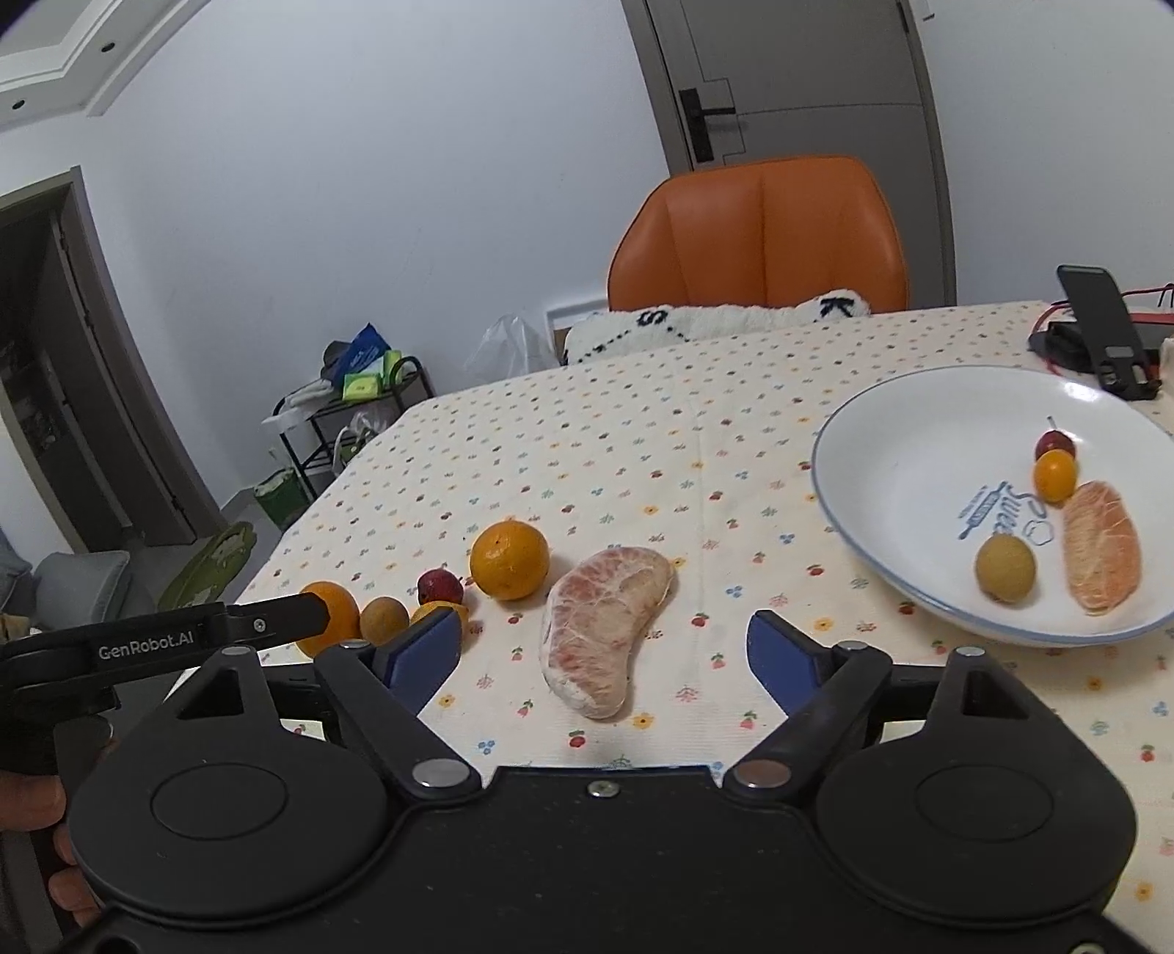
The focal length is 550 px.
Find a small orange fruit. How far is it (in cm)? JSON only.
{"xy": [511, 555], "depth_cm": 25.2}
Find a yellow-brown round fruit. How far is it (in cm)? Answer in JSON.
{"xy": [1004, 564], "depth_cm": 16.3}
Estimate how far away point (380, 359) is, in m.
1.84
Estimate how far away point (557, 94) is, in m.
1.35
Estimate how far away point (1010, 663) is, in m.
0.15
